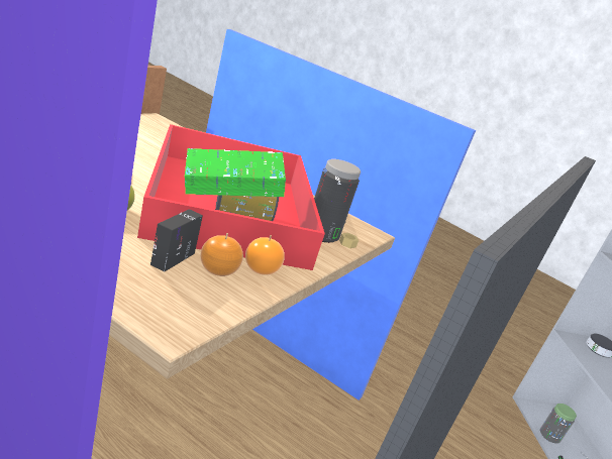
Comparing how far the surface at (367,203) and the surface at (264,177) are from the camera, the nearer is the surface at (264,177).
The straight-line distance between the jar located at (335,196) and the box located at (234,173) is 19.5cm.
As the crow flies, the surface at (46,399) to the surface at (264,177) is 52.2cm.
From the viewpoint of this photo, the jar located at (335,196) is 103.9cm away.
Relative to the camera, the box located at (234,173) sits at a depth of 97.9cm.
